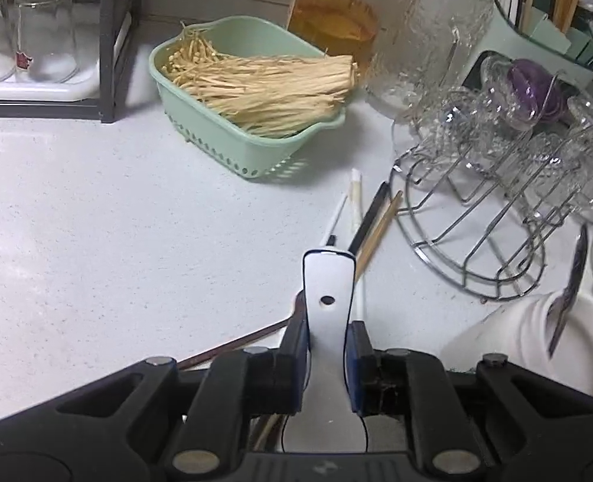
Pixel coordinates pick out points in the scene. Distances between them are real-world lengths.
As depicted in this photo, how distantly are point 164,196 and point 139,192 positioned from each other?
0.060 feet

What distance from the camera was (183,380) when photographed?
0.094 metres

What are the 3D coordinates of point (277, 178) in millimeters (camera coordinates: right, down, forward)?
(-15, -49, 340)

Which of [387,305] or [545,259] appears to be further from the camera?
[545,259]

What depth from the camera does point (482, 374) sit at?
0.293 ft

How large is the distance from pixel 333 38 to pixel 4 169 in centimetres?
28.4

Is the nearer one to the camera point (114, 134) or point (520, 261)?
point (114, 134)

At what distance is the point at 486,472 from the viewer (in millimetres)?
56

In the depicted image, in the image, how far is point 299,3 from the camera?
33.9 cm

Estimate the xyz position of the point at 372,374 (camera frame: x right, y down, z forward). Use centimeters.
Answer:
(1.8, 3.3, 10.5)

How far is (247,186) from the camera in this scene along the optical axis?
1.074ft

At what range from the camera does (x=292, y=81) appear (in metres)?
0.295

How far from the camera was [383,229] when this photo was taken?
0.333 m

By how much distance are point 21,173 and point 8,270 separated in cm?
8.0

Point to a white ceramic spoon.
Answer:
(326, 288)

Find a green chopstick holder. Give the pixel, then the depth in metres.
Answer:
[535, 10], 0.365 metres

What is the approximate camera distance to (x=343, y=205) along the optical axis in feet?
1.125

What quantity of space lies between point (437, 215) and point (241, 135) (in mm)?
188
